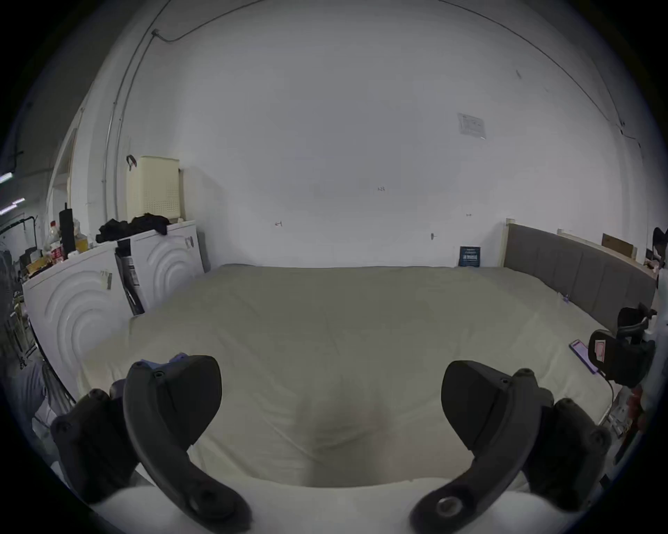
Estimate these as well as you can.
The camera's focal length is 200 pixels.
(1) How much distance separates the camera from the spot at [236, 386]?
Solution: ~35.5cm
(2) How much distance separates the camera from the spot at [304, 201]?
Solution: ~115.9cm
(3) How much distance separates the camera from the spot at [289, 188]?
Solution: ~114.1cm
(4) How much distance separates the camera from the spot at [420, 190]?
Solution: ~107.7cm
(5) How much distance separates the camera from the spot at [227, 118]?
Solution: ~100.0cm
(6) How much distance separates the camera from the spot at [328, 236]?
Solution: ~120.9cm
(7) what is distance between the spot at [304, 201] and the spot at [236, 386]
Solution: ~105.0cm
